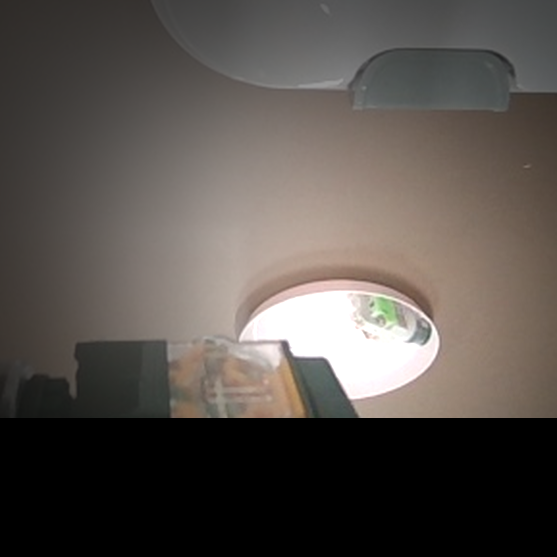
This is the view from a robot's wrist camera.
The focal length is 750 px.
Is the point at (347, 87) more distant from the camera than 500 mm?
No
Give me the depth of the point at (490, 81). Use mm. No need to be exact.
Approximately 317 mm.
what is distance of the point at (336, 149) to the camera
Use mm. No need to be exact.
557 mm from the camera.
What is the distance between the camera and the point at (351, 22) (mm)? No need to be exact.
The camera is 294 mm from the point at (351, 22).
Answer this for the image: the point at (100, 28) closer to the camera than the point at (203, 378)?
No
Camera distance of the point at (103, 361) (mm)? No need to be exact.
Its depth is about 141 mm.
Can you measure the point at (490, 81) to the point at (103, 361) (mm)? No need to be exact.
Somewhere around 228 mm.
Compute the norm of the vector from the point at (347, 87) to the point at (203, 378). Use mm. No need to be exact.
roughly 201 mm
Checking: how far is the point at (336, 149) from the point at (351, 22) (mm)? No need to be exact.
About 264 mm.
